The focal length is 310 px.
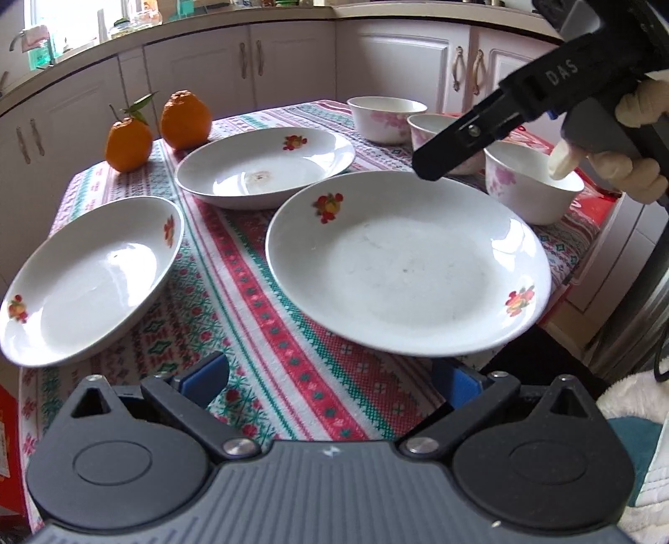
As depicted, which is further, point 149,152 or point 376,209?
point 149,152

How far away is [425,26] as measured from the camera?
0.68m

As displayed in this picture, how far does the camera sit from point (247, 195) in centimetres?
22.5

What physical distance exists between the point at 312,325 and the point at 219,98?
3.588 feet

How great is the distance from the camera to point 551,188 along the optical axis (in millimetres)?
204

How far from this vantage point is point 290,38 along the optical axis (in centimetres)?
91.7

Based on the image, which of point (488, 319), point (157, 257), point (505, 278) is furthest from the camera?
point (157, 257)

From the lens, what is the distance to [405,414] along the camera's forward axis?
0.446ft

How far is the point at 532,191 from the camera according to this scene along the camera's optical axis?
218 millimetres

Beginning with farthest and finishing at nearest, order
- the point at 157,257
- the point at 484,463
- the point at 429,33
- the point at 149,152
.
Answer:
the point at 429,33 > the point at 149,152 > the point at 157,257 > the point at 484,463

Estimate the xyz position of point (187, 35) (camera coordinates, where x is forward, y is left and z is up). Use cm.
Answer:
(70.9, 47.9, 81.3)

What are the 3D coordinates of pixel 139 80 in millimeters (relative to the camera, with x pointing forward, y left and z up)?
(714, 627, 656)

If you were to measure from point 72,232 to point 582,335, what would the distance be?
119.1 centimetres

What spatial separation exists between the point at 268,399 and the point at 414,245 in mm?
148

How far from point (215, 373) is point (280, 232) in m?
0.10

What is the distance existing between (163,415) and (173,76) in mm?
1124

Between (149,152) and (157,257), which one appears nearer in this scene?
(157,257)

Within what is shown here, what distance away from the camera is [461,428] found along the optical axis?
0.07m

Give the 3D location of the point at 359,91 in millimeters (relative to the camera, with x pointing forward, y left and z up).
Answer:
(1085, -112, 761)

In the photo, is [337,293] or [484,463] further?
[337,293]

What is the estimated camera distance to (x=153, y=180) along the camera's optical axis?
33.8 cm

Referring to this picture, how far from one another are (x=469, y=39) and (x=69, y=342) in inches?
39.97

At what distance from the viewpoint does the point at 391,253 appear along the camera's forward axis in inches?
8.63
